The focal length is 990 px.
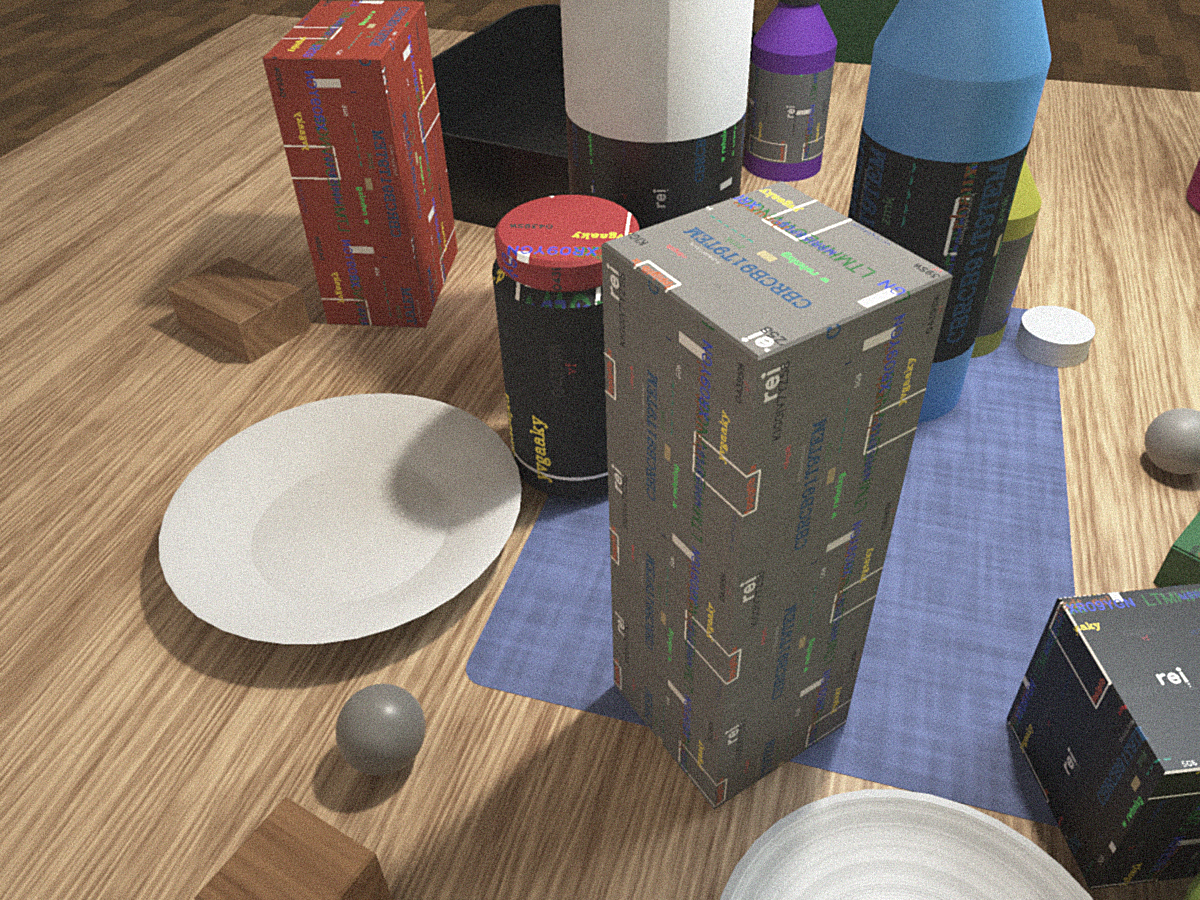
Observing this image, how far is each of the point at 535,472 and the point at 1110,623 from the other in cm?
26.0

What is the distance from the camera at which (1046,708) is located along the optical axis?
1.183ft

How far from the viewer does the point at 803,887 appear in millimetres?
337

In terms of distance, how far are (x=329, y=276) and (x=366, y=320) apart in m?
0.04

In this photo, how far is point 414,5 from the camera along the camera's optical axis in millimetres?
574

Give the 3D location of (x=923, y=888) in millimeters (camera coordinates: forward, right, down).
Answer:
(340, 111, 151)

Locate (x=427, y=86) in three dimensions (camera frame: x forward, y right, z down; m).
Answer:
(0.596, -0.104, -0.220)

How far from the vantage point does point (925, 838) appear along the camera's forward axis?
34.4 centimetres

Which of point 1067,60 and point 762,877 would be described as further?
point 1067,60

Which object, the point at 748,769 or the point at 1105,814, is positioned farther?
the point at 748,769

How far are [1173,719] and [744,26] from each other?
32.2 cm

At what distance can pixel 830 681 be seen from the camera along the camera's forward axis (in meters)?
0.36

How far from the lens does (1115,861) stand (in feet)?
1.08

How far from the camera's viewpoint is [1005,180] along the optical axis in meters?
0.45

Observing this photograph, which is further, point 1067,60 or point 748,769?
point 1067,60

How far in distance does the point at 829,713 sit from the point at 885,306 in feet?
0.62

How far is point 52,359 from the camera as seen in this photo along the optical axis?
0.60m
